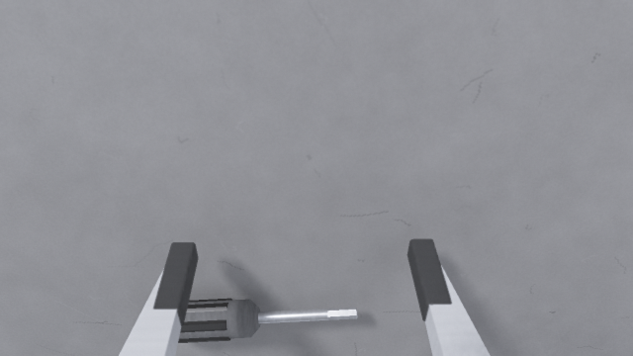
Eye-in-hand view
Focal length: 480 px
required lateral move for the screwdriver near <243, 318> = left
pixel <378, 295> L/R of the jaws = right
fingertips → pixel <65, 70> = 7.8 centimeters
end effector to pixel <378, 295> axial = 0.9 centimeters
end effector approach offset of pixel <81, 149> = 1.0 centimeters
